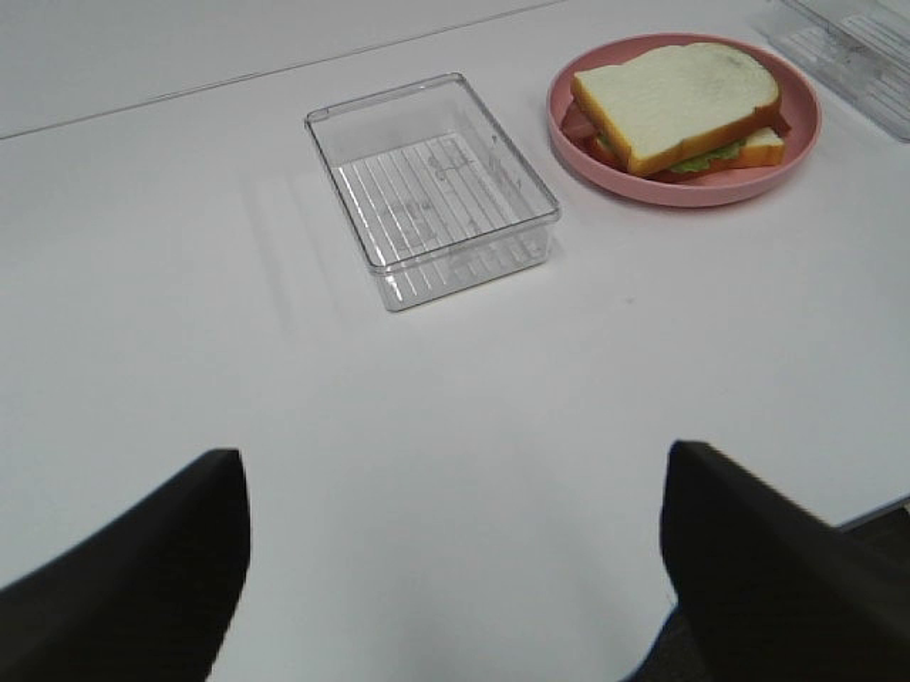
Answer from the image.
Question: Distance of the bread slice @ (677, 103) from the lens?
Options: 1132 mm | 528 mm | 2427 mm
Answer: 528 mm

Question: What does the bread slice @ (677, 103) measure across?
Options: 266 mm | 139 mm
Answer: 139 mm

